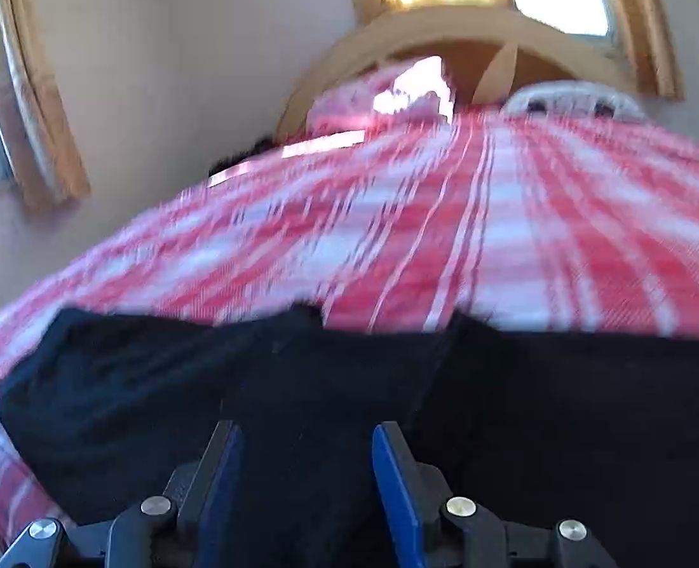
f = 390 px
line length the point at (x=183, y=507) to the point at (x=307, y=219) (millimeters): 401
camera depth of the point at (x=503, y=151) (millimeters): 647
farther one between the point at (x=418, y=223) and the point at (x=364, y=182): point at (x=364, y=182)
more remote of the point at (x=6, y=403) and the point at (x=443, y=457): point at (x=6, y=403)
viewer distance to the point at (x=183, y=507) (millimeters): 63
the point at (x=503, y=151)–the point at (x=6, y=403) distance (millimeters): 782
